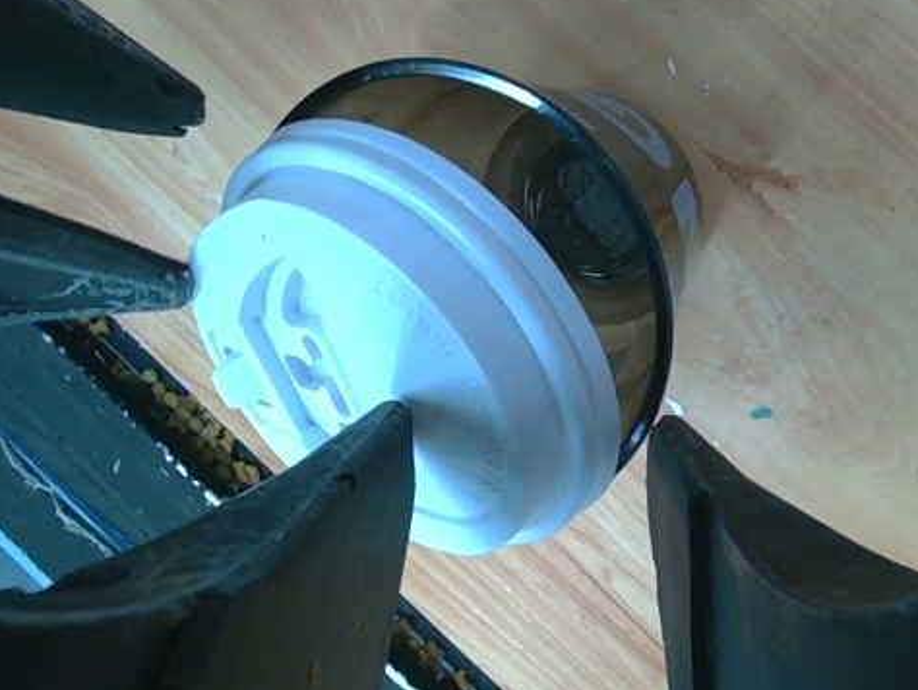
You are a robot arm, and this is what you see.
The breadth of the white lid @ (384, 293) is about 8 centimeters.
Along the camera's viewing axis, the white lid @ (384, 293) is 13 centimeters out.
